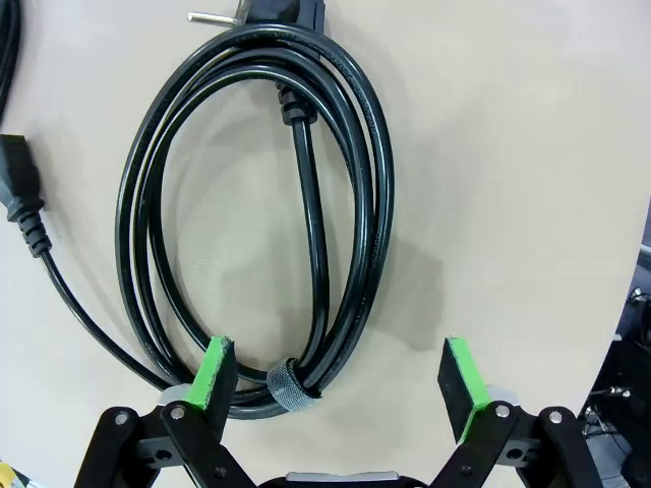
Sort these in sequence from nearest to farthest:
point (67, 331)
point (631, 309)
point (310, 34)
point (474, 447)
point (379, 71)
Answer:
point (474, 447), point (310, 34), point (379, 71), point (67, 331), point (631, 309)

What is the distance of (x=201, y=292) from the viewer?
0.511ft

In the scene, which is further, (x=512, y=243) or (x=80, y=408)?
(x=80, y=408)

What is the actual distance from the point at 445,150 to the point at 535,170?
0.141ft

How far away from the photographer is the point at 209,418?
9.9 cm

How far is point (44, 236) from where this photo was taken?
0.453ft

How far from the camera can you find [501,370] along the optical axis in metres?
0.16

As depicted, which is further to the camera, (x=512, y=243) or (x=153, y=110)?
(x=512, y=243)

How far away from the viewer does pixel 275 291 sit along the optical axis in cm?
15.5

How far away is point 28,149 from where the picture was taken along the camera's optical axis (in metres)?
0.14

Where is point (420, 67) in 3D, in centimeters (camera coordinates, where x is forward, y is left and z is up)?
(13.1, -3.7, 7.4)

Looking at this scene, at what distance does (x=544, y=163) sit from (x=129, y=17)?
0.20 metres

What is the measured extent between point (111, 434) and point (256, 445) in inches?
4.52

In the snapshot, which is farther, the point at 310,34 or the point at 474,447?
the point at 310,34

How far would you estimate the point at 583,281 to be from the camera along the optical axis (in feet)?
0.49

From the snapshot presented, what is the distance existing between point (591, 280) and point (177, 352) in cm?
20.7

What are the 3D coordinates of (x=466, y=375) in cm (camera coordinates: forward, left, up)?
(10.9, -4.5, -4.0)

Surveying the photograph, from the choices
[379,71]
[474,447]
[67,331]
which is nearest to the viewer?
[474,447]

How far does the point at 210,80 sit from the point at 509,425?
0.485ft

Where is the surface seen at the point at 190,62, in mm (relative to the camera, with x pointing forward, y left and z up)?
(115, 50, 70)

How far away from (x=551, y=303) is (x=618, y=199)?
0.06 meters

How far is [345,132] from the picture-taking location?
0.403ft

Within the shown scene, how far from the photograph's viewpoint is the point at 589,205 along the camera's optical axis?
0.464ft
